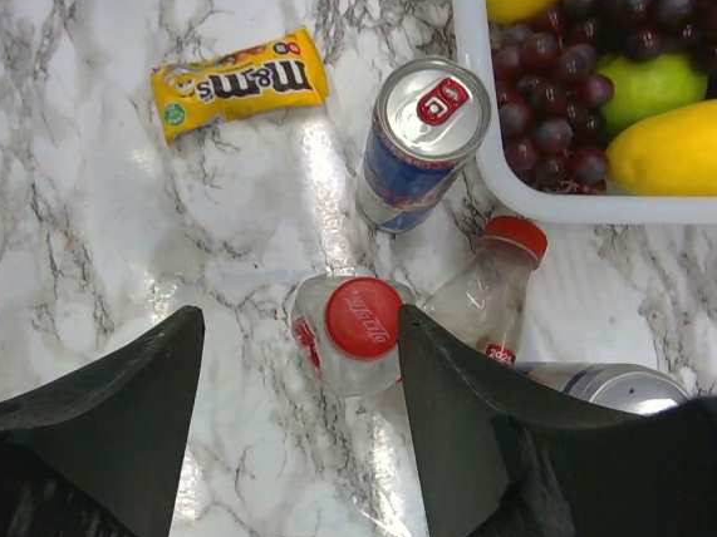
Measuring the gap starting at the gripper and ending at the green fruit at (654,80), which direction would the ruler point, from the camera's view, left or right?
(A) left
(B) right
B
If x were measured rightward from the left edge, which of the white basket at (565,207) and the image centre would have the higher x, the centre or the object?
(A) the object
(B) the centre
A
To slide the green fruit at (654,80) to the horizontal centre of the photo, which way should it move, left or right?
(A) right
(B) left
B
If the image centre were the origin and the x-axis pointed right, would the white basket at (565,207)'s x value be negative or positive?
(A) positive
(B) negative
A
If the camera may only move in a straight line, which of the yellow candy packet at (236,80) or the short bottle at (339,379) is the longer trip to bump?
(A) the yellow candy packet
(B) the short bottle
A
